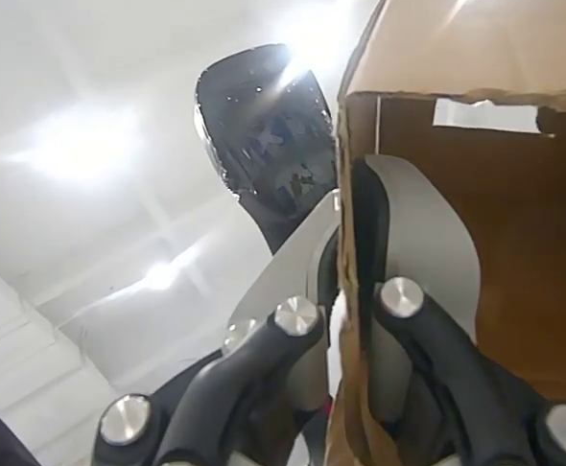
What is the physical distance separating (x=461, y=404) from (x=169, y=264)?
499.5cm

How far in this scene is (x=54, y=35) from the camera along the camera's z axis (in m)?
3.672

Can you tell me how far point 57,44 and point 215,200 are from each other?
1896mm

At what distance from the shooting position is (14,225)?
175.99 inches

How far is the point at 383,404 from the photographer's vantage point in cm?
9.0

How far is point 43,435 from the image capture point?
5.612m

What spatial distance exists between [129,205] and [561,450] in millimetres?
4701

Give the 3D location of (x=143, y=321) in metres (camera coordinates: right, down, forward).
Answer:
(-1.427, 0.955, 5.222)

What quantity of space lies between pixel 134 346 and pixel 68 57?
10.192ft

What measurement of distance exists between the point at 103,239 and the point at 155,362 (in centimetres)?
165.9

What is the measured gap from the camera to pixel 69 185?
434.7cm

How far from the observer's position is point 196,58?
390.1 cm

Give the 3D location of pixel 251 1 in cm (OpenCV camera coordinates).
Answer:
(-21.9, -192.3, 371.3)

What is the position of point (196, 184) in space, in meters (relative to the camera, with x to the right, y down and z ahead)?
(-0.759, -0.460, 4.485)

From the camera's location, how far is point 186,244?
15.832ft

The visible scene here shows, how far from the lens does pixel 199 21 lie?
3.744 m

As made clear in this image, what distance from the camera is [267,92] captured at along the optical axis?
53.1 centimetres

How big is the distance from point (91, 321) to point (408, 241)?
17.943 ft
